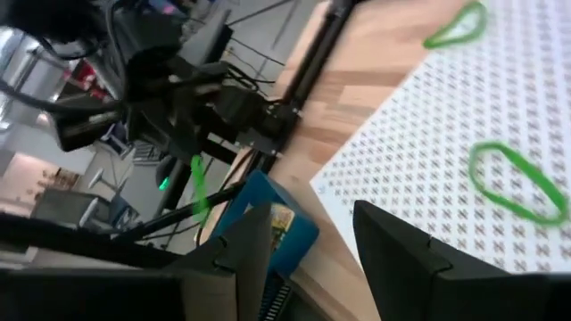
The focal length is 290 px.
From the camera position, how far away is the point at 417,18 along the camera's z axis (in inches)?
21.27

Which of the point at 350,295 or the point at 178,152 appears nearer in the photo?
the point at 178,152

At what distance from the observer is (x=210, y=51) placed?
40.35 inches

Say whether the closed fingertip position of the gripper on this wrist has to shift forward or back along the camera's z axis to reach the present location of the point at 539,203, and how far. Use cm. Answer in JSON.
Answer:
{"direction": "forward", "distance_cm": 8.0}

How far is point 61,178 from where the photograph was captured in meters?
4.43

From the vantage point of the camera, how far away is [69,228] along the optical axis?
495 mm

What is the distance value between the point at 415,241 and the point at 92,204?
10.786 ft

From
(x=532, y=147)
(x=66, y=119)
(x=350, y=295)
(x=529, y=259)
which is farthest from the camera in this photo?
(x=350, y=295)

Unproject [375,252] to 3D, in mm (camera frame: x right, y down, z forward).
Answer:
(27, 27, 86)

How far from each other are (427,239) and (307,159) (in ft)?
1.74

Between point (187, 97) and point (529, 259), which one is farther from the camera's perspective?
point (187, 97)

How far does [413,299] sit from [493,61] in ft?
0.90

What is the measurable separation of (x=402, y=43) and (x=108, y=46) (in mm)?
482

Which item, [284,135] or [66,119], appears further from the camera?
[284,135]

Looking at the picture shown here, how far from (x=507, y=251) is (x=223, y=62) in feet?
1.10

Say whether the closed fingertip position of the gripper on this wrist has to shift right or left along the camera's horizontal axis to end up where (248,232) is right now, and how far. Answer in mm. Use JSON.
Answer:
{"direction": "left", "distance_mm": 20}

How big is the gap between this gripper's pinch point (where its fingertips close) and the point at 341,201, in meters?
0.20

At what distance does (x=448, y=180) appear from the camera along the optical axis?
23.8 centimetres

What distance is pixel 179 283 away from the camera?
0.04m

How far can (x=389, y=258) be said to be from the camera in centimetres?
7.7

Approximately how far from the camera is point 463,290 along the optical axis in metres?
0.05

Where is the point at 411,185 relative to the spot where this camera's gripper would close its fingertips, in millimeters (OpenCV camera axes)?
(102, 2, 150)

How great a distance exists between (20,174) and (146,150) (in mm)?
4365

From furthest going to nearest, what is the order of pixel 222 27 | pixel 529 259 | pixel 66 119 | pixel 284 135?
pixel 222 27
pixel 284 135
pixel 66 119
pixel 529 259

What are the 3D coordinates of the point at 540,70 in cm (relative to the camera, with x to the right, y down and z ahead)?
(19.8, -7.1, 22.5)

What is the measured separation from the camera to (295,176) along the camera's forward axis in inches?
23.89

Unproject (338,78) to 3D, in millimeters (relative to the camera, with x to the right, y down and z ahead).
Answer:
(117, -183, 638)
